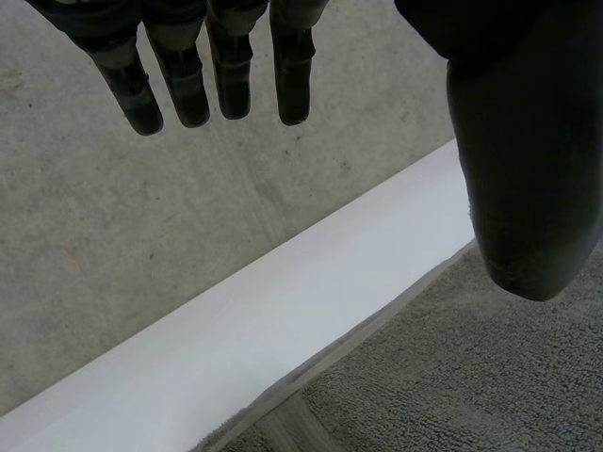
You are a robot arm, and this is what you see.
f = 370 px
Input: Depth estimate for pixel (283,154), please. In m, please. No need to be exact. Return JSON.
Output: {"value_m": 0.72}
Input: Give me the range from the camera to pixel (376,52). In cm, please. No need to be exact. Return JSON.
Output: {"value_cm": 81}
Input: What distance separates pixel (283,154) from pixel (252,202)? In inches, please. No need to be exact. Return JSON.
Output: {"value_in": 4}
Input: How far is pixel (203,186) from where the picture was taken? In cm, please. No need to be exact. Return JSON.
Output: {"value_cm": 65}
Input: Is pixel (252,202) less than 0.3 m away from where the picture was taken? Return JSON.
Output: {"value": false}
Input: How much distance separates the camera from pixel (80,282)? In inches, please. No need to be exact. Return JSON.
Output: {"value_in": 22}
